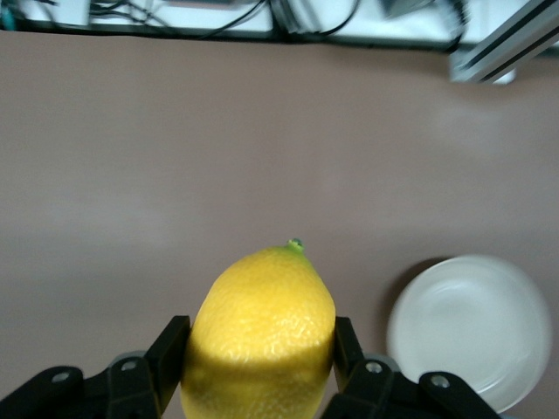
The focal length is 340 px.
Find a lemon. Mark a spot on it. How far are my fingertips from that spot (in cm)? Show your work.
Where the fingertips would meet: pixel (260, 341), depth ≈ 16.4 cm
Lemon: pixel (260, 342), depth ≈ 11.8 cm
Forward = object depth - fingertip depth = 11.8 - 16.4 = -4.6 cm
Right of the fingertips ≈ 0.3 cm
Down from the fingertips ≈ -1.7 cm
Distance = √(forward² + right² + down²) = √((-4.6)² + 0.3² + (-1.7)²) = 4.9 cm
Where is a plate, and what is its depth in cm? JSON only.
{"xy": [470, 319], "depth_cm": 43.2}
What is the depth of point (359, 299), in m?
0.433
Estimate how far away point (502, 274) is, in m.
0.421
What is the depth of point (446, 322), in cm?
42.9
